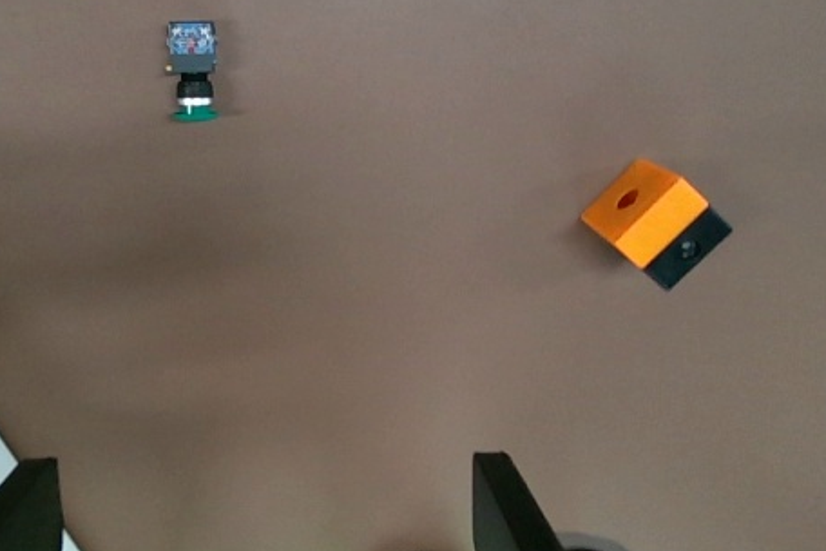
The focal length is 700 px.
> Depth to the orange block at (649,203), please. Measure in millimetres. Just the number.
549
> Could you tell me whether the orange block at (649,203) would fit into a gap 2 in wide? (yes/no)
No.
